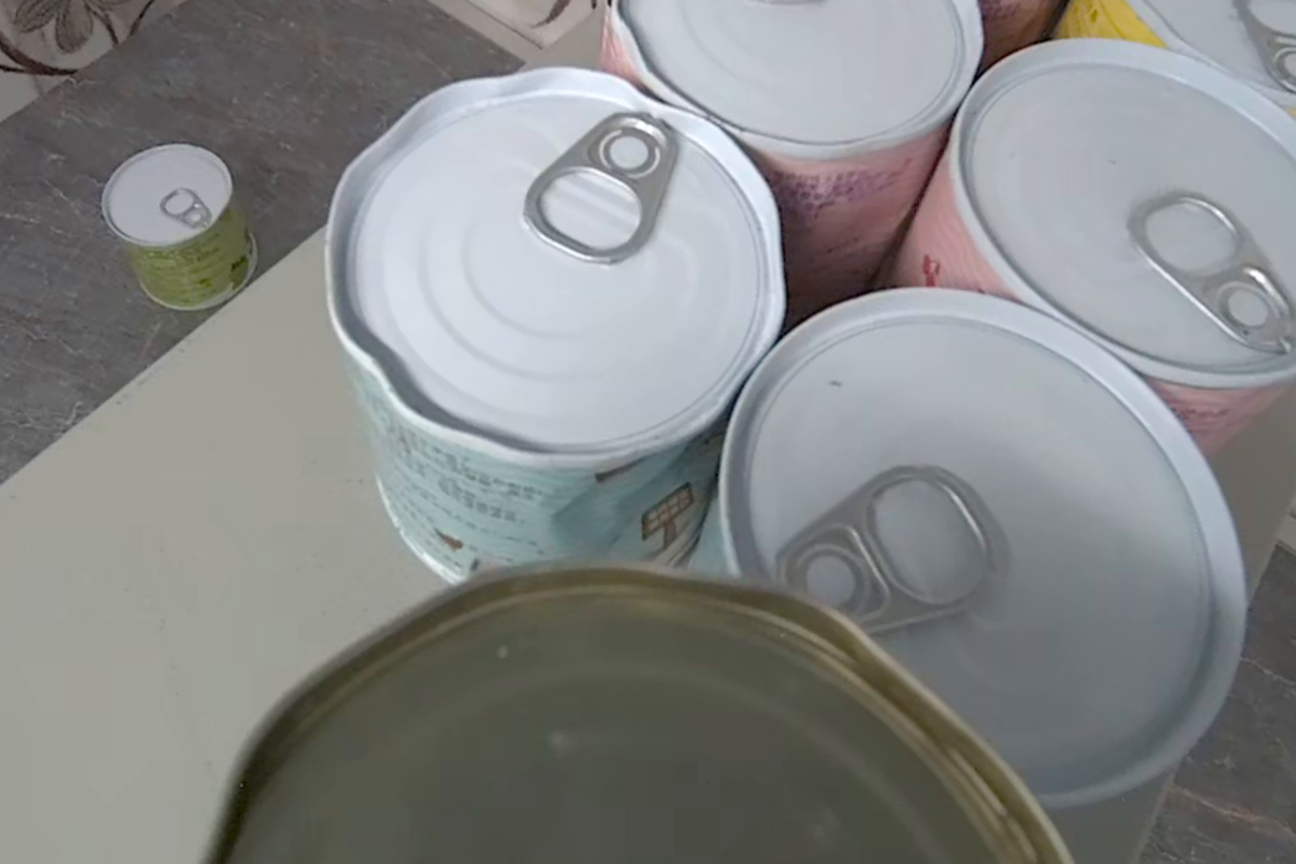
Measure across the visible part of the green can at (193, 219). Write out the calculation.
Real size: about 6.8 cm
Opposite edges: (127, 253), (234, 200)
Size in the image = sqrt((234 - 127)^2 + (253 - 200)^2) = 119 px
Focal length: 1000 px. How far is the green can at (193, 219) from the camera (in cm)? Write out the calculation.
Distance = focal length * real size / size in the image = 1000 * 6.8 / 119 = 57.1 cm
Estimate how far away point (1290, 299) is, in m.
0.170
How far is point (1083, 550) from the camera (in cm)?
14.3
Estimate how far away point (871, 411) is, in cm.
15.3
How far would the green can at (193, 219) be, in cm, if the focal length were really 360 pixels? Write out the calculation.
Distance = focal length * real size / size in the image = 360 * 6.8 / 119 = 20.6 cm
